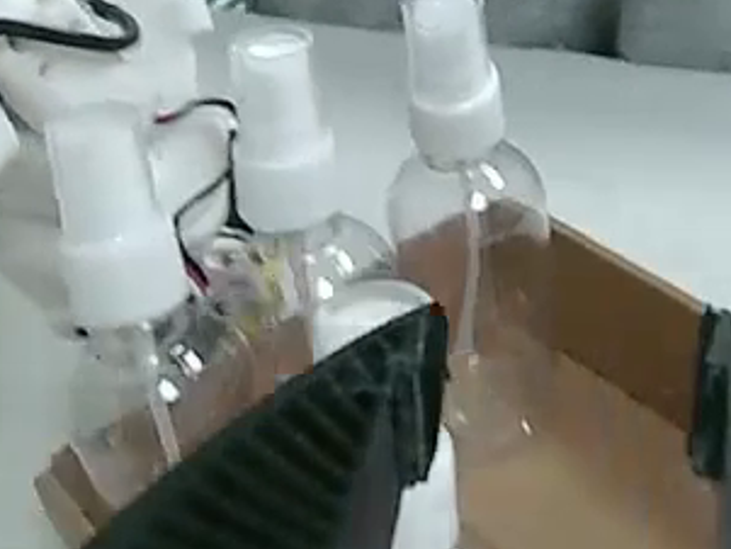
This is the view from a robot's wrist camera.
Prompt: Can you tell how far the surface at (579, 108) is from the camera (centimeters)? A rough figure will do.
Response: The surface at (579, 108) sits about 47 cm away.

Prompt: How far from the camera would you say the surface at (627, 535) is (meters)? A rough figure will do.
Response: Approximately 0.31 m.

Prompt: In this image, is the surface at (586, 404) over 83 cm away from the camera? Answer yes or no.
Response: no

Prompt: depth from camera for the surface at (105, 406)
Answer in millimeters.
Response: 245 mm, roughly.

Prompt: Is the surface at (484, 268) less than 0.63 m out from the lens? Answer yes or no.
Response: yes

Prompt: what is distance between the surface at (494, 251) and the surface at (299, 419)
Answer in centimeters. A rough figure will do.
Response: About 17 cm, straight-line.

